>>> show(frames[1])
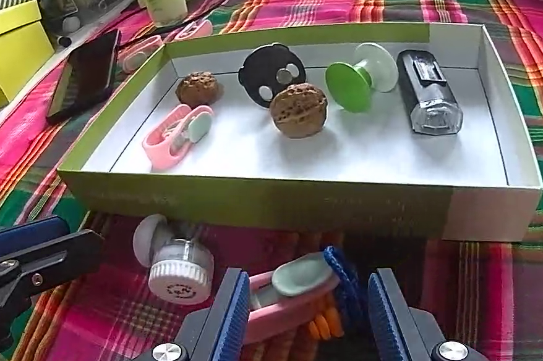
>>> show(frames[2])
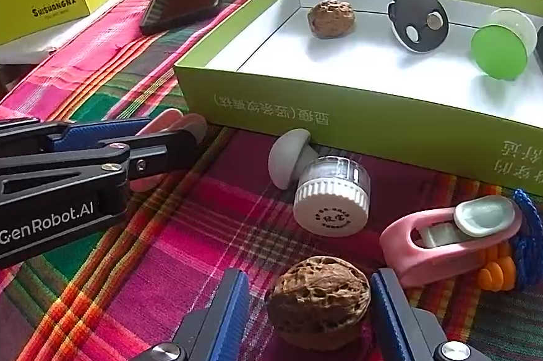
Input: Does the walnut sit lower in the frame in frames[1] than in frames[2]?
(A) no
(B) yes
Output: (A) no
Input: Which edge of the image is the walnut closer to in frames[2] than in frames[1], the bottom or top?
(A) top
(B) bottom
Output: (B) bottom
